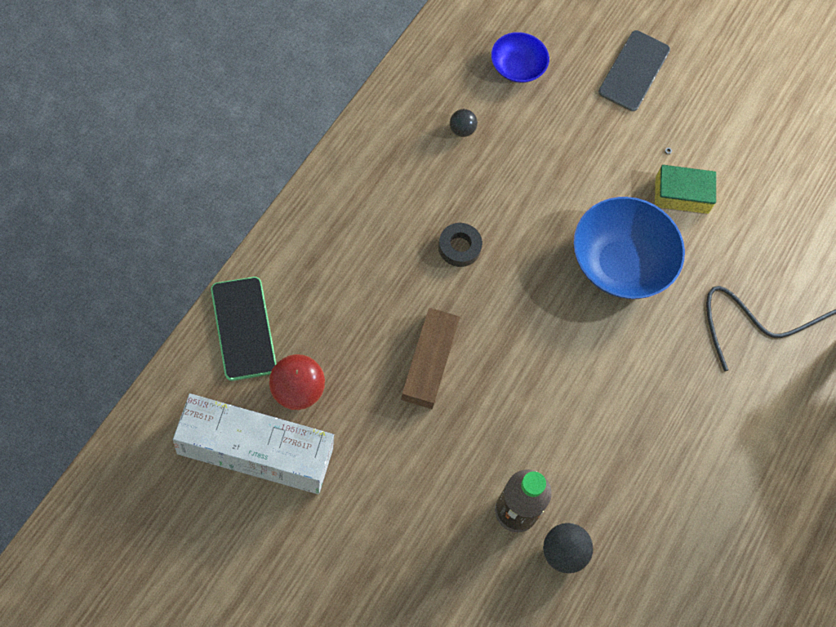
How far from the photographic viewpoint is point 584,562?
167.7 cm

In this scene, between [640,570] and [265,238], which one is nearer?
[640,570]

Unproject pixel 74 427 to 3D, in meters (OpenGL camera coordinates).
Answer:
(-0.709, -0.235, -2.628)

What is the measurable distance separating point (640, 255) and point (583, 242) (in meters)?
0.09

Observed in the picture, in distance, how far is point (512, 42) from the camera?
6.666 feet

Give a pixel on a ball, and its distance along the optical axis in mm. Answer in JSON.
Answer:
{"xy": [567, 548], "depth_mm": 1667}

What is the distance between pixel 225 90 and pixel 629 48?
3.990 feet

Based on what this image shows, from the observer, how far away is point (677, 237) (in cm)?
188.0

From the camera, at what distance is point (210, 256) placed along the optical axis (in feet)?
9.20

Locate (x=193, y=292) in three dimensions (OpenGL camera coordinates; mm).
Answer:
(-487, 45, -2768)

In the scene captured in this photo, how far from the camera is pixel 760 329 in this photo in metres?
1.88

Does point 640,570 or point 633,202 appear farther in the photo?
point 633,202

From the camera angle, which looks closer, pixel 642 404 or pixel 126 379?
pixel 642 404

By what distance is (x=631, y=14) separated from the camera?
2091 mm

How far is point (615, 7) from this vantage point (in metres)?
2.09

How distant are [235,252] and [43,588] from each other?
539 mm

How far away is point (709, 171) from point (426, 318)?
0.50 m

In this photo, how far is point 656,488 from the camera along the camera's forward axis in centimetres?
177.8
